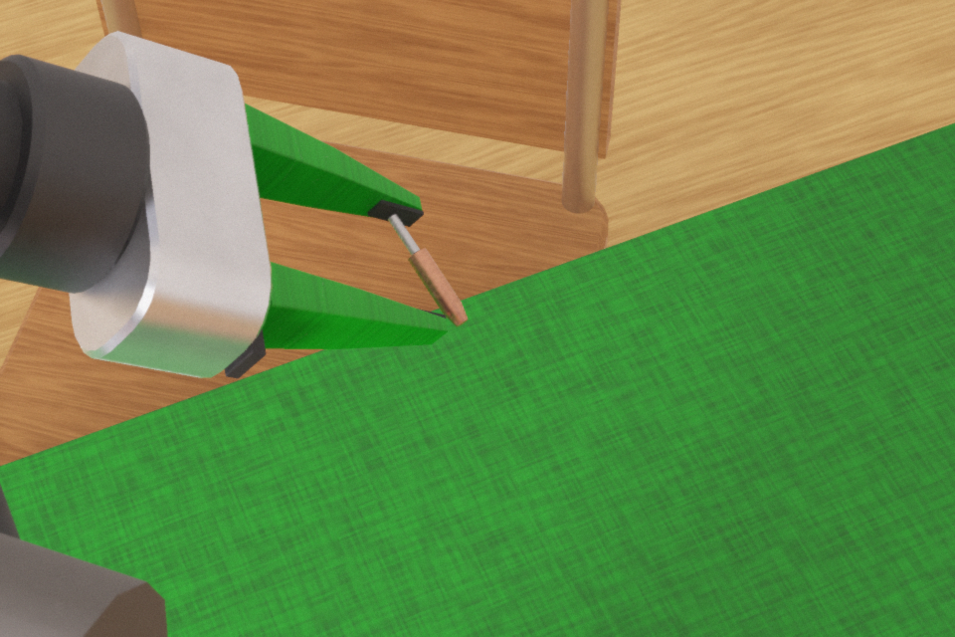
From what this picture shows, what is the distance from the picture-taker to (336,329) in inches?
25.58

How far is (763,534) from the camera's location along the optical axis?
0.877 metres

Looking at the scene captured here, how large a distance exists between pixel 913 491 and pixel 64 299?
801 millimetres

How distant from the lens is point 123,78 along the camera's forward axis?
0.616 metres

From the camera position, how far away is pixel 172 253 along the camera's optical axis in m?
0.583

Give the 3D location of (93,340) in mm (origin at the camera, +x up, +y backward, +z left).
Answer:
(-7, -600, 126)

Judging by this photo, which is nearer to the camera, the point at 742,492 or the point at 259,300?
the point at 259,300

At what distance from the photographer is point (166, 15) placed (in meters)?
1.457

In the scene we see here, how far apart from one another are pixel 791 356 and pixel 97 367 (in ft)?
2.210

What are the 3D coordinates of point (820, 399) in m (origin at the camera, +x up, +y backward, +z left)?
(-0.041, -0.922, -0.173)

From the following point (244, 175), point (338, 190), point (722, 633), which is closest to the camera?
point (244, 175)

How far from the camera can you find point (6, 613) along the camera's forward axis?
14.15 inches

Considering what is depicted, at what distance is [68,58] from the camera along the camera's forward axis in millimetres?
2252

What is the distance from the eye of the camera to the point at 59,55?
7.399ft

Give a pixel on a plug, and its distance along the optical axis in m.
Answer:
(431, 276), 0.699 m

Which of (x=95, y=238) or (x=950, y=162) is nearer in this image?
(x=95, y=238)

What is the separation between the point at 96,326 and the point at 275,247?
902 millimetres

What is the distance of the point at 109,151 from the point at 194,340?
2.66 inches
